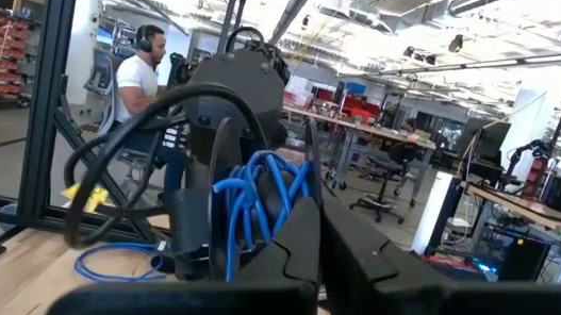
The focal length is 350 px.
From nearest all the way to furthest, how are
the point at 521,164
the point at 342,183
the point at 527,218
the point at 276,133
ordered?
the point at 276,133
the point at 527,218
the point at 521,164
the point at 342,183

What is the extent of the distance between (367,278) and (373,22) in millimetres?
5751

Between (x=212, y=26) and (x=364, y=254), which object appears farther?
(x=212, y=26)

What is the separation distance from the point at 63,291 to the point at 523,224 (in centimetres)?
348.3

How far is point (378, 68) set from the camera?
5.46 m

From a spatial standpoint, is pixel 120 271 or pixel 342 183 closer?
pixel 120 271

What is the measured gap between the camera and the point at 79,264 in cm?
57.8

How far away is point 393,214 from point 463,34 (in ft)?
9.24

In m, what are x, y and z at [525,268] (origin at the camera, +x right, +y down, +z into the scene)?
(2.022, 0.919, 2.771)

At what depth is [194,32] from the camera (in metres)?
5.36

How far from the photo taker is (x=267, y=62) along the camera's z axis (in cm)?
24.4

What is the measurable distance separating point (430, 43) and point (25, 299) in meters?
5.73

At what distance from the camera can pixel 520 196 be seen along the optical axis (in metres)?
3.22

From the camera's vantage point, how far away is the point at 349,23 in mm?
5332

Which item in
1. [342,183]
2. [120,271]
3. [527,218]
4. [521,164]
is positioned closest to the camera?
[120,271]

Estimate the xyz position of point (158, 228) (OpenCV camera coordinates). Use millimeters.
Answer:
(-269, 155, 753)

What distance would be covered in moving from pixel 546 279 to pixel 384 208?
166.7 centimetres

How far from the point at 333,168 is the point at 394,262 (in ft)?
16.70

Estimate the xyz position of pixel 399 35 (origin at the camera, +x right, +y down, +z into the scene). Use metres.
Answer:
(1.864, -1.905, 5.280)

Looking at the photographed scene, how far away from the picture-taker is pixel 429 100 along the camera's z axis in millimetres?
5283

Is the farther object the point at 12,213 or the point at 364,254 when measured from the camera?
the point at 12,213

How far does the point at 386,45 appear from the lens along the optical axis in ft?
17.61

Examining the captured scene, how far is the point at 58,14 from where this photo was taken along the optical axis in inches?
22.74
